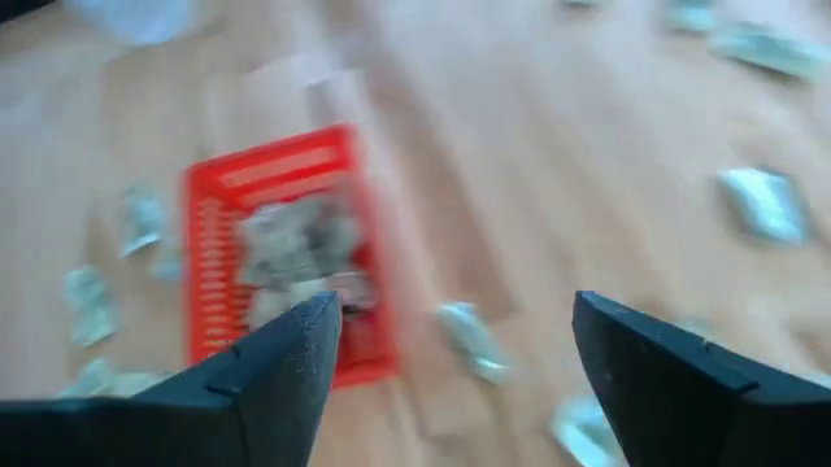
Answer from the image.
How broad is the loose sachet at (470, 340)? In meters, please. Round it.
0.02 m.
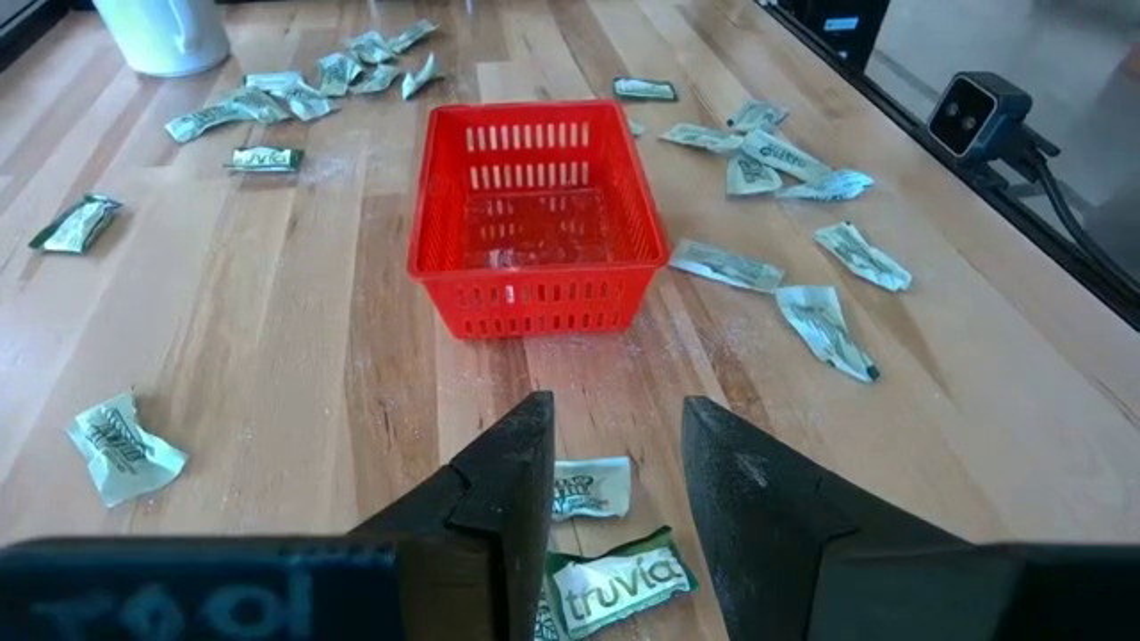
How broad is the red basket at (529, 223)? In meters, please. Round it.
0.11 m.
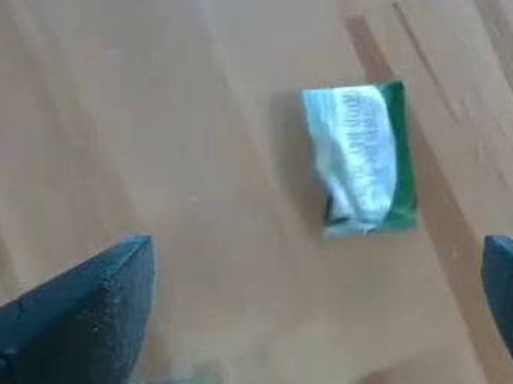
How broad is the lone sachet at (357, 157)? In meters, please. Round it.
0.03 m.
